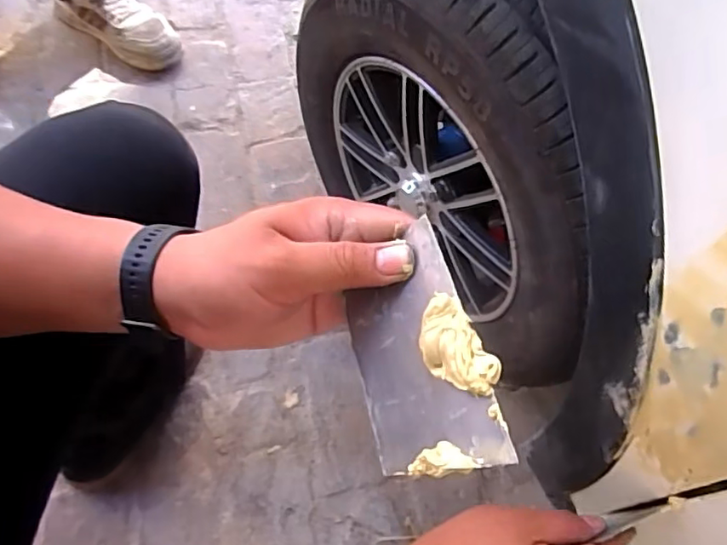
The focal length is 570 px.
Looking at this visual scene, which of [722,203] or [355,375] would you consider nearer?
[722,203]

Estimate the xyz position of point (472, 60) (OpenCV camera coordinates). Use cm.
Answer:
(9.2, -18.0, 48.7)

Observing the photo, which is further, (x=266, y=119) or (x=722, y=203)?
(x=266, y=119)

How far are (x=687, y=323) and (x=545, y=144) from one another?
21.2 centimetres

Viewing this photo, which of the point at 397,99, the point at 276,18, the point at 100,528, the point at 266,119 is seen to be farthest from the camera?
the point at 276,18

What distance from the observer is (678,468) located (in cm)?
37.2

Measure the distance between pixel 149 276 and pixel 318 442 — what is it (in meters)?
0.607

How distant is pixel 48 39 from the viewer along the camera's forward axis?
3.743 ft

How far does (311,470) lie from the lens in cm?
84.2

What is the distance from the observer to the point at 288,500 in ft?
2.697

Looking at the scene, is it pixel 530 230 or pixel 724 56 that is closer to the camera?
pixel 724 56

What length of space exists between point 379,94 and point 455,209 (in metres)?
0.168

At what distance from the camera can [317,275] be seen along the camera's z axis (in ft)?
0.909

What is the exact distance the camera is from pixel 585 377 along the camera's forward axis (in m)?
0.425

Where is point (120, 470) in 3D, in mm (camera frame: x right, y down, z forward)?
(-341, 278, 807)

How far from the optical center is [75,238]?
324 mm

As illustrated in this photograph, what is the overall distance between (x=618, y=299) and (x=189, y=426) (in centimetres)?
67.5

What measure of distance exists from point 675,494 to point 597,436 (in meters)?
0.067

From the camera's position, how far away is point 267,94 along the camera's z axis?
1.148 metres

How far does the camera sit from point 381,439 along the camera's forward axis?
0.280 metres

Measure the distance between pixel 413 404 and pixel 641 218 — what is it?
167 millimetres

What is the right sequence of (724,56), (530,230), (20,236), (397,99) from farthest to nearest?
(397,99), (530,230), (20,236), (724,56)

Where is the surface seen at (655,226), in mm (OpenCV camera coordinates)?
(159, -25, 313)
